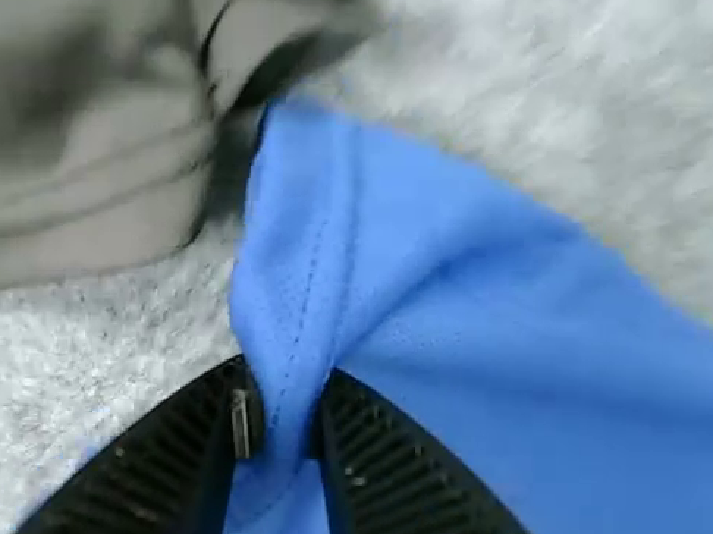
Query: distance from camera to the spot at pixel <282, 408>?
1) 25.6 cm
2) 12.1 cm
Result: 2) 12.1 cm
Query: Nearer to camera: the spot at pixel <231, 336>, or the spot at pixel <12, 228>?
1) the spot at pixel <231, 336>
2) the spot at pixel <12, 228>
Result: 2) the spot at pixel <12, 228>
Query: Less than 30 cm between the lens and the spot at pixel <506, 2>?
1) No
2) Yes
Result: 2) Yes
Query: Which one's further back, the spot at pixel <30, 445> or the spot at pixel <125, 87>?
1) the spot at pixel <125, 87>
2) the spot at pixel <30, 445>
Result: 2) the spot at pixel <30, 445>
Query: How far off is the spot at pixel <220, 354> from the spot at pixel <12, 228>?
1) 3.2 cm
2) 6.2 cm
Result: 2) 6.2 cm
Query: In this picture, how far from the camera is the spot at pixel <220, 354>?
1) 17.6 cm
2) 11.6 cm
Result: 1) 17.6 cm
